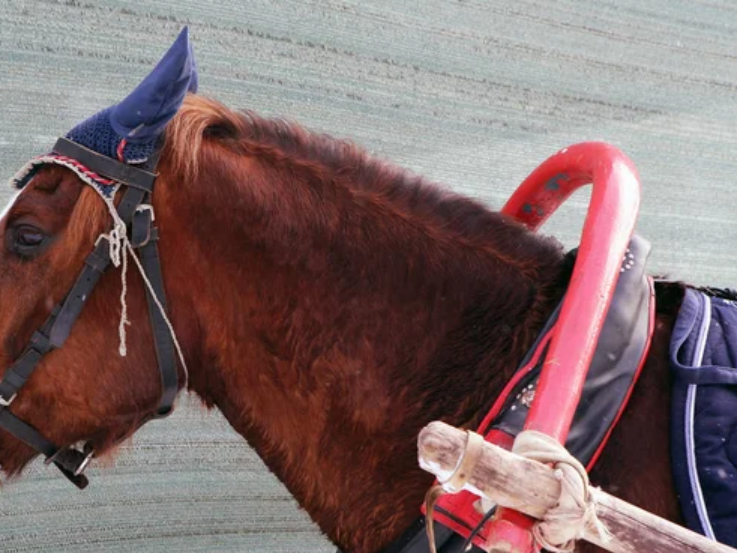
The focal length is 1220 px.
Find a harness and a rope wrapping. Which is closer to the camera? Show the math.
Harness: at (68, 319), depth ≈ 176.0 cm
Rope wrapping: at (569, 501), depth ≈ 141.3 cm
Compare the depths: 141.3 < 176.0
Answer: rope wrapping
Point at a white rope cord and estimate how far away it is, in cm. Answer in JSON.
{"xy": [122, 262], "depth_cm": 175.3}
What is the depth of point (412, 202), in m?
1.810
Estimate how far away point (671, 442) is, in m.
1.622
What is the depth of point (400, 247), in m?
1.775
